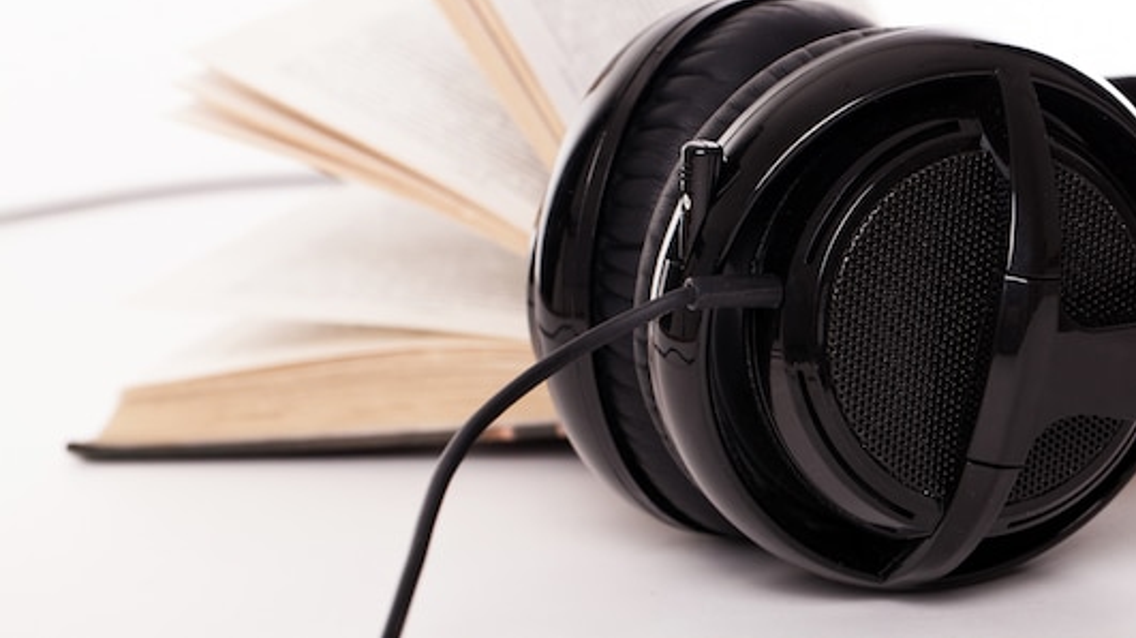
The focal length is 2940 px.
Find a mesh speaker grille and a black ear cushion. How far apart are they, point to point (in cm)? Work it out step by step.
Mesh speaker grille: pixel (953, 315), depth: about 48.1 cm
Black ear cushion: pixel (642, 193), depth: about 51.3 cm
Gap in the image plane: about 5.5 cm
Depth gap = 51.3 - 48.1 = 3.2 cm
Distance = sqrt(gap in the image plane^2 + depth gap^2) = sqrt(5.5^2 + 3.2^2) = 6.4 cm
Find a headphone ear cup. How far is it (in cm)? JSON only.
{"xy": [914, 307], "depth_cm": 48.0}
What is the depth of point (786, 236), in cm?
47.6
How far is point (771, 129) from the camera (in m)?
0.477
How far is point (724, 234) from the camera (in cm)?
47.6
